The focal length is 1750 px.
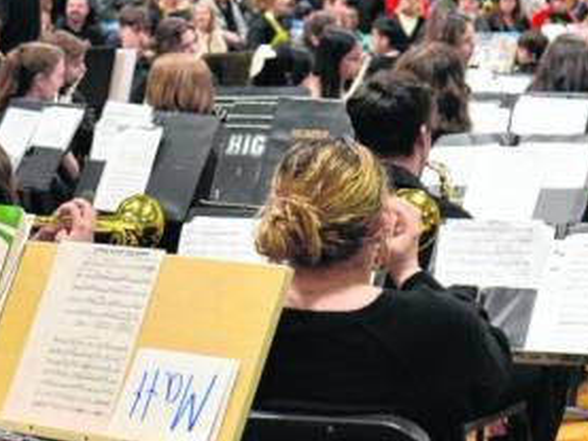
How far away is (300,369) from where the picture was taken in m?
3.15

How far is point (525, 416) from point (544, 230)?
0.53 metres

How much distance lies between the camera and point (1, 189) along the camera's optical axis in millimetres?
4430

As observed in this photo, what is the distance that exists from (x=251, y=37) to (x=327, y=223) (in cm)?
859

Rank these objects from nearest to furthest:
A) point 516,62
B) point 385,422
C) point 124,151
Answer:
point 385,422
point 124,151
point 516,62

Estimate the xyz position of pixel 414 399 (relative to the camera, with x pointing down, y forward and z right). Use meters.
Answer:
(0.32, 3.13, 0.22)

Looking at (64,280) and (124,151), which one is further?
(124,151)

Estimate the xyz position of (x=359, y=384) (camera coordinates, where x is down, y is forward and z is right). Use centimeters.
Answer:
(29, 312, 12)

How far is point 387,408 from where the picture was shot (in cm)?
311

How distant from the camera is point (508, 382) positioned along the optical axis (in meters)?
3.28

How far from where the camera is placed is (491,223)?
4.47 meters

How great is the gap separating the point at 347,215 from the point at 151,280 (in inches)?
15.4

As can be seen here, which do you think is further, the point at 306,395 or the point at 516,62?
the point at 516,62

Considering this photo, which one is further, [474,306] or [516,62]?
[516,62]

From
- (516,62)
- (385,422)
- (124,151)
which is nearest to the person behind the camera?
(385,422)

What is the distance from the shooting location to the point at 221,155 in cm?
637

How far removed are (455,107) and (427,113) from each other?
1495 mm

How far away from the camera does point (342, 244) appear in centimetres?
321

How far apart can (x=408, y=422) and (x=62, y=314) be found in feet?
2.17

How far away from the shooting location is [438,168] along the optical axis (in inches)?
216

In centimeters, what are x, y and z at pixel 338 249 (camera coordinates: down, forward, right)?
(5, 321, 8)

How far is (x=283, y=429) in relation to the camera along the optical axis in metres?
3.06

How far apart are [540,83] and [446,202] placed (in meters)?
2.48
